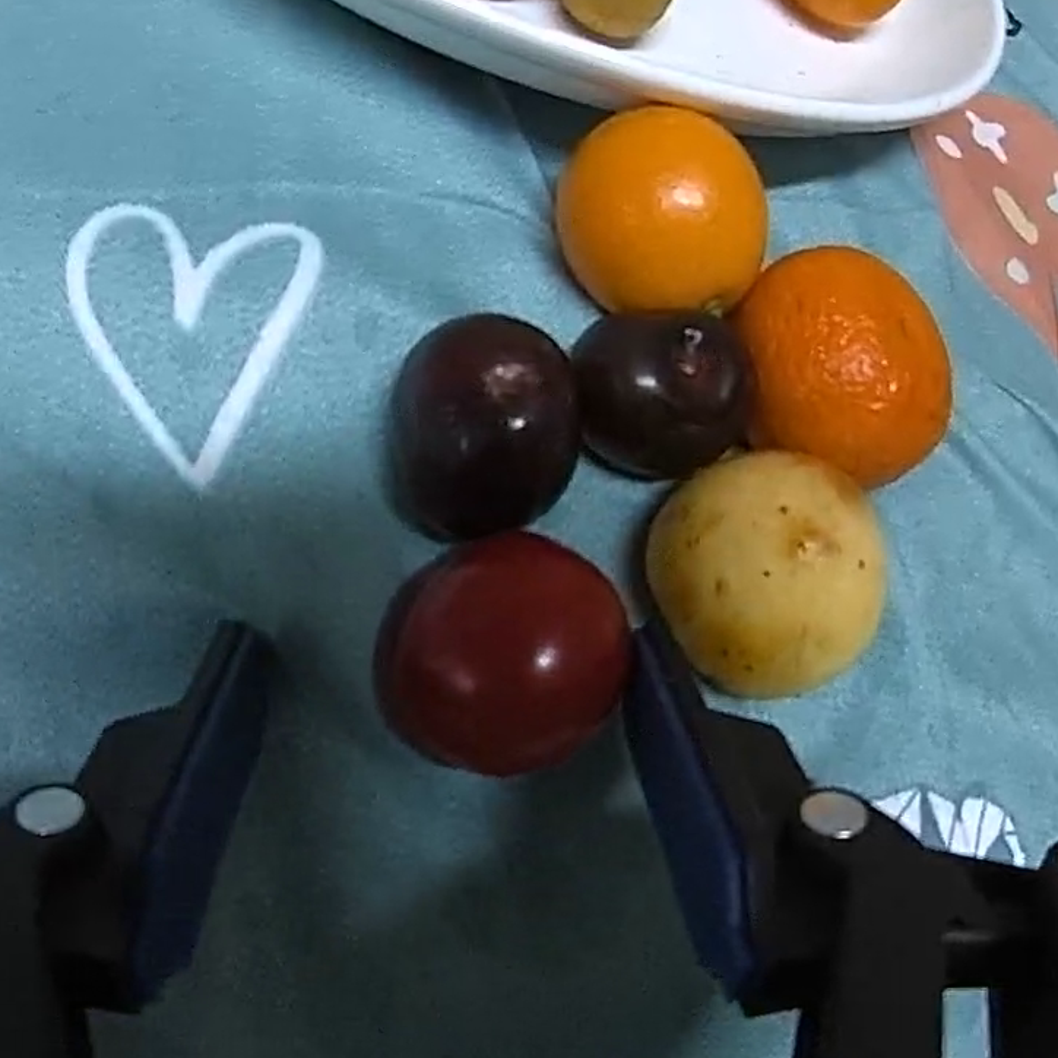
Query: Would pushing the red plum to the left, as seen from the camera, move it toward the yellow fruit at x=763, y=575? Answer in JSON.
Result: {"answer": "no"}
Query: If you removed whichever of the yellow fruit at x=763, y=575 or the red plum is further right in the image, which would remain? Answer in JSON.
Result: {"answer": "the red plum"}
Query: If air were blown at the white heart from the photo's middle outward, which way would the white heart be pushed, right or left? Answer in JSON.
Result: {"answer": "left"}
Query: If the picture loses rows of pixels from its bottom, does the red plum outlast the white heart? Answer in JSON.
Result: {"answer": "no"}
